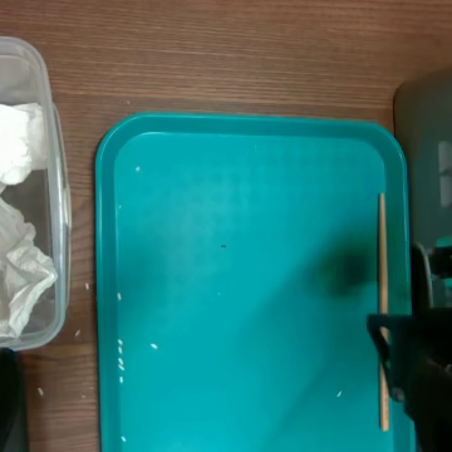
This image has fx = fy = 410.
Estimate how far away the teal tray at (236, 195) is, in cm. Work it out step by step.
Real size ~ 30.3 cm
Opposite edges: (98, 283), (408, 283)
Apparent size = 408 - 98 = 310 px
Distance = focal length * real size / apparent size = 410 * 30.3 / 310 = 40.1 cm
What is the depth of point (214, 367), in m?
0.372
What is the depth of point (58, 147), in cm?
25.2
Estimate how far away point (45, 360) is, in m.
0.339
